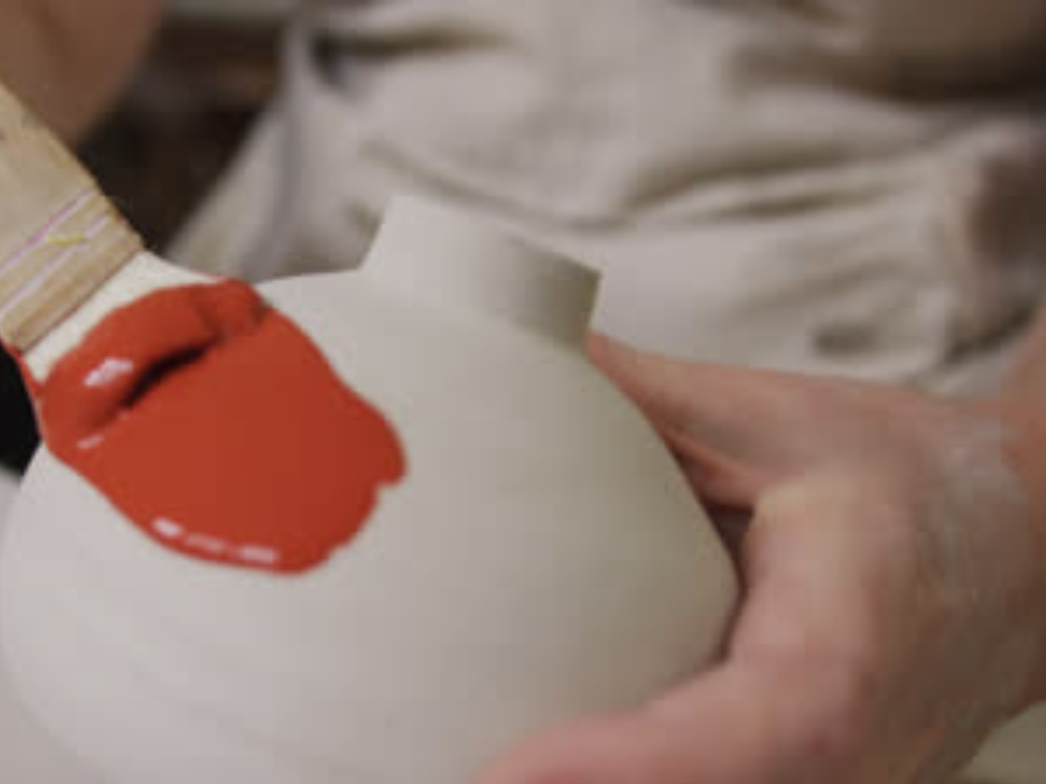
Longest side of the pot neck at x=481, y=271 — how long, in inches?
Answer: 1.3
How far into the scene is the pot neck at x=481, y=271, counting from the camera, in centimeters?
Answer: 28.0
